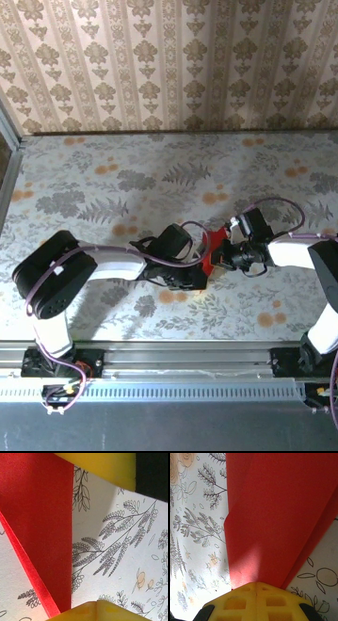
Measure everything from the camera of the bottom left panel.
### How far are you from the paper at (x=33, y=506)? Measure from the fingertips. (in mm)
58 mm.

